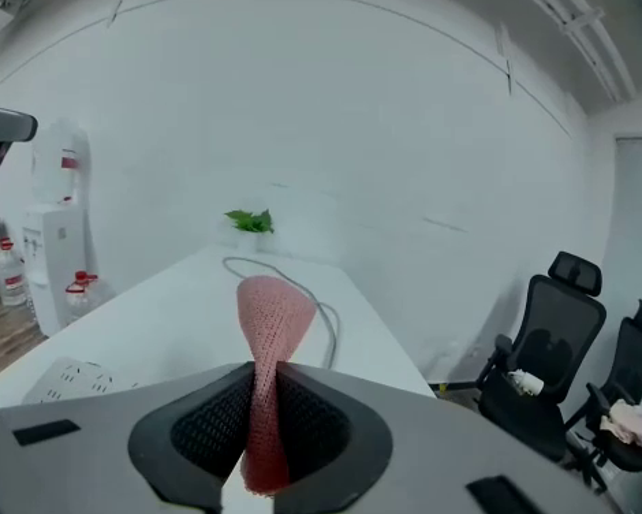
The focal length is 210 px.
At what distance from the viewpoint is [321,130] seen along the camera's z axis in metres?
0.837

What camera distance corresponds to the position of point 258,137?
0.804 meters

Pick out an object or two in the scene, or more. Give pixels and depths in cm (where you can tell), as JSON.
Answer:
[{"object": "strip", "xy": [78, 383]}, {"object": "cloth", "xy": [273, 319], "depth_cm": 11.6}]

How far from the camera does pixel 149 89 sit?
2.093ft

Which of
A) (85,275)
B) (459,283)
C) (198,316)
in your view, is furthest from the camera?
(459,283)

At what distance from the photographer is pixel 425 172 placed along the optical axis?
0.942m

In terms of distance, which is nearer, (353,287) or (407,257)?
(353,287)

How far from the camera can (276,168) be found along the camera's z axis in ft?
2.791

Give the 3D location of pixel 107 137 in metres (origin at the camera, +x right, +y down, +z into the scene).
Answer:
(-1.087, -0.667, 0.647)

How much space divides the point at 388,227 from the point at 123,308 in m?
1.010

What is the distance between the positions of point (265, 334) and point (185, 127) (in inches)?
41.92

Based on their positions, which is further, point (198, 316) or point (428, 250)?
point (428, 250)

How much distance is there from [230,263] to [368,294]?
69.0 centimetres

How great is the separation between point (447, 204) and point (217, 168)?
110.9 cm

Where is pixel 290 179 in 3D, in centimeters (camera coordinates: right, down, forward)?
(-12.5, -33.8, 87.0)

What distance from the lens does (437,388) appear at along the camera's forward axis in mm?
1333

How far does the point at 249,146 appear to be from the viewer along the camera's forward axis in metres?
0.808

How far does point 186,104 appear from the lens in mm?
704
